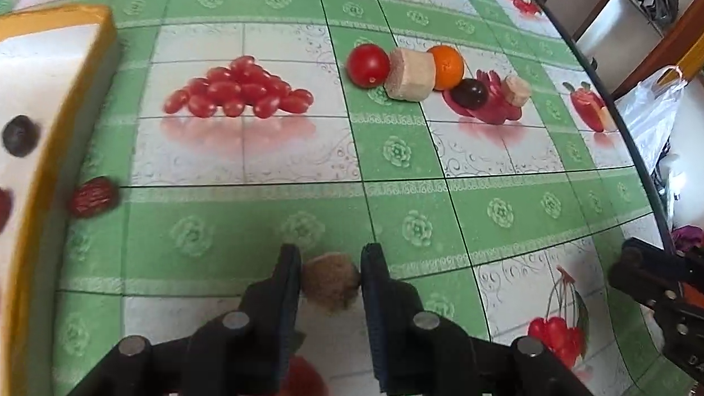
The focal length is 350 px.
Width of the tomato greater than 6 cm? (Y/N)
N.
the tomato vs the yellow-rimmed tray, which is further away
The tomato.
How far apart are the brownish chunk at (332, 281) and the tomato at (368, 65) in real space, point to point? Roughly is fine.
About 15 cm.
